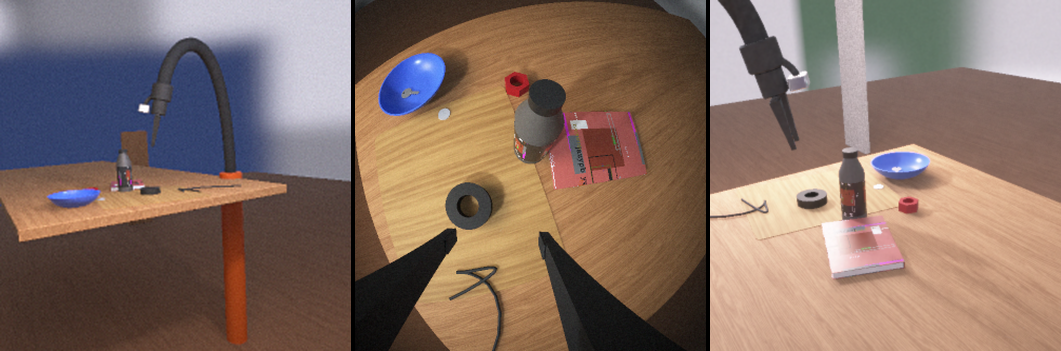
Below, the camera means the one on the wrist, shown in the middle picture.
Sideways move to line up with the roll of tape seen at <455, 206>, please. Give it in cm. Best guess: 7.2cm to the left.
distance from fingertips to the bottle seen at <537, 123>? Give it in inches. The bottle seen at <537, 123> is 3.9in away.
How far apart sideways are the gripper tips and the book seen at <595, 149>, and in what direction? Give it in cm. Looks like 14.2cm to the right.
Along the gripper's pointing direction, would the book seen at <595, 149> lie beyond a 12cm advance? Yes.
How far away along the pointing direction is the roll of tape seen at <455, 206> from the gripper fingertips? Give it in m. That'd be 0.132m.
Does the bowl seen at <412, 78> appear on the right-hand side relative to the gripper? No.
